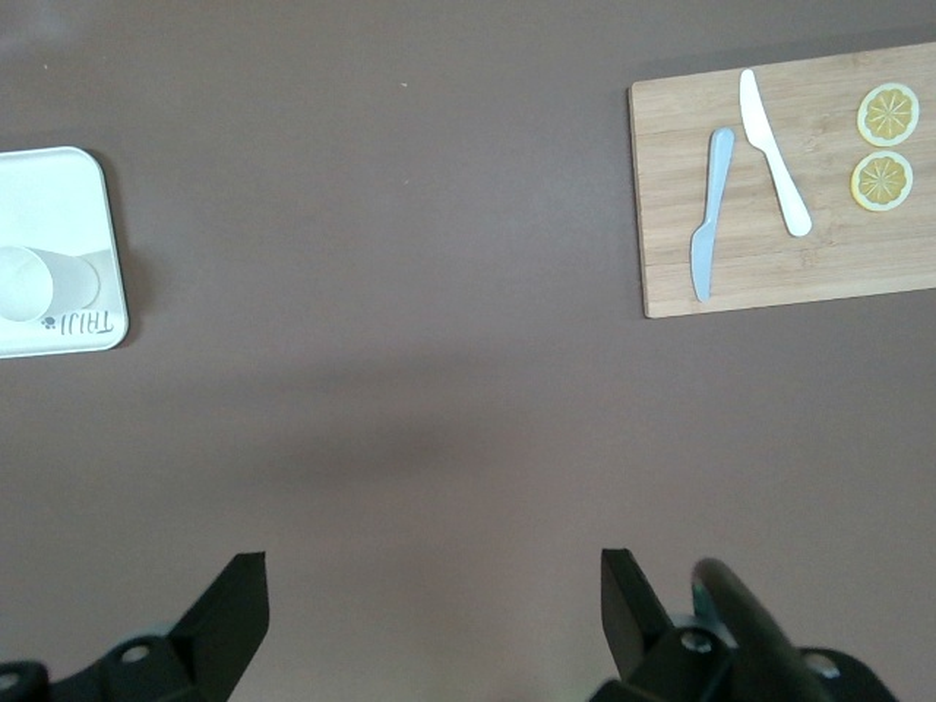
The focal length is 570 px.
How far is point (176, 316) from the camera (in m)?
0.632
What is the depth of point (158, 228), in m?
0.619
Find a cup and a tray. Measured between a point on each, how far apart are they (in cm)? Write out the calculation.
Cup: at (38, 280), depth ~ 55.8 cm
Tray: at (59, 189), depth ~ 61.1 cm
Offset in the image plane ~ 10.7 cm
Depth offset = 61.1 - 55.8 = 5.3 cm
Distance = sqrt(offset in the image plane**2 + depth offset**2) = sqrt(10.7**2 + 5.3**2) = 11.9 cm
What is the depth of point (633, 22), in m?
0.570
